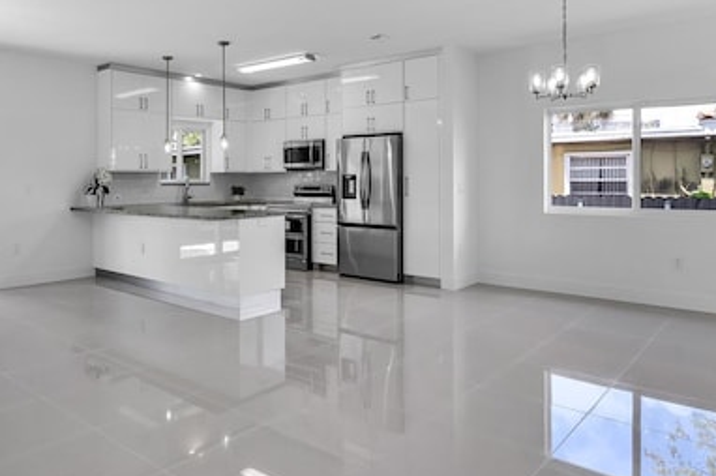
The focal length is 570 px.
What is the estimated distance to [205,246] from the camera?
5518 millimetres

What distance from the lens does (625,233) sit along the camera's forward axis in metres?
6.23

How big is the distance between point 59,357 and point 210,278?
1633mm

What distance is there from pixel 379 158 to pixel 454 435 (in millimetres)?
4424

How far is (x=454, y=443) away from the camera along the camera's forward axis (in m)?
2.99

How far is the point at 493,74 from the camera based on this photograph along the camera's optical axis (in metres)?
6.90

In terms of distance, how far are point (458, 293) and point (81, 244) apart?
189 inches

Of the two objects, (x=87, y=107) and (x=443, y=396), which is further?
(x=87, y=107)

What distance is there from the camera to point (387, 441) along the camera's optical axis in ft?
9.79

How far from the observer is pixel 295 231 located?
8.28 metres

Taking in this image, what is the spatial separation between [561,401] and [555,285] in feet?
11.0

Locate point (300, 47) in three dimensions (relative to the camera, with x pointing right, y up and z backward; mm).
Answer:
(-660, 2188, -6280)

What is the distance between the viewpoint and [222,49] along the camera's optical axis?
246 inches

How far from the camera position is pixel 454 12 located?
16.7ft

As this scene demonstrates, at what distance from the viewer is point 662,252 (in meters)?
6.04

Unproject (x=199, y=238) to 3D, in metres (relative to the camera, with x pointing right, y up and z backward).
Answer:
(-1.58, 0.00, -5.57)

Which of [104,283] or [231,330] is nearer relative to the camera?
[231,330]

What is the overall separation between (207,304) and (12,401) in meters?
2.44

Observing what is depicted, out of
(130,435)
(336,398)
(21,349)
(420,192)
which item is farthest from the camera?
(420,192)

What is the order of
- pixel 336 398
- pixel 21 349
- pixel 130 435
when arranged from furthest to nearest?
1. pixel 21 349
2. pixel 336 398
3. pixel 130 435

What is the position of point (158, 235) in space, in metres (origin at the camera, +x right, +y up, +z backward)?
(-2.20, 0.04, -6.12)

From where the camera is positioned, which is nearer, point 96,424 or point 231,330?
point 96,424

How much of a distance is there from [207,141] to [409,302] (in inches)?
172
